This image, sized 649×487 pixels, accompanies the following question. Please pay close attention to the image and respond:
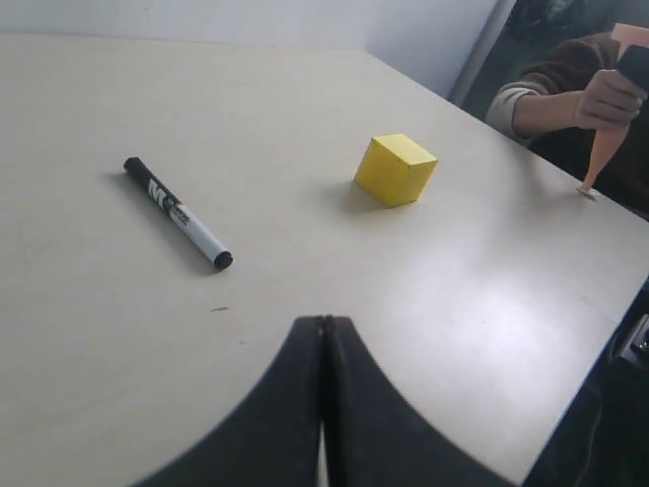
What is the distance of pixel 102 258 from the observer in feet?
1.200

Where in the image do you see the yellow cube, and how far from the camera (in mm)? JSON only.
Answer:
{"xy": [395, 168], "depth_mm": 551}

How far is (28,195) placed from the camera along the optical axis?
394mm

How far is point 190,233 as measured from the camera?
16.04 inches

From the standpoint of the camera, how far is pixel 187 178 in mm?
485

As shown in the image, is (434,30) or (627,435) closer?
(627,435)

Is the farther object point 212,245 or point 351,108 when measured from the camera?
point 351,108

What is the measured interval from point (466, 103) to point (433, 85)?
197mm

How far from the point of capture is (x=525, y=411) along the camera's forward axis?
38.4 centimetres

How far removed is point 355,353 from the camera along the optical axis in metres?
0.097

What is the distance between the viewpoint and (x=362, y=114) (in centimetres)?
79.0

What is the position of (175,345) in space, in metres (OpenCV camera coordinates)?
(-0.096, 0.081, 0.327)

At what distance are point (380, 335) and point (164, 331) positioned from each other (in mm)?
165

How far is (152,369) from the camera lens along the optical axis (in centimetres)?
30.7

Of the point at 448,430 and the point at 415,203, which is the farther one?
the point at 415,203

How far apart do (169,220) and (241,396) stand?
0.175 m

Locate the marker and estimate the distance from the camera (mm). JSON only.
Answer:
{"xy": [177, 212], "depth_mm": 416}

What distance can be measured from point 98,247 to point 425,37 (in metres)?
1.112

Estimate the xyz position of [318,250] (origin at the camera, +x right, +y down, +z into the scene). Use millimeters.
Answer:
(-3, 27, 461)
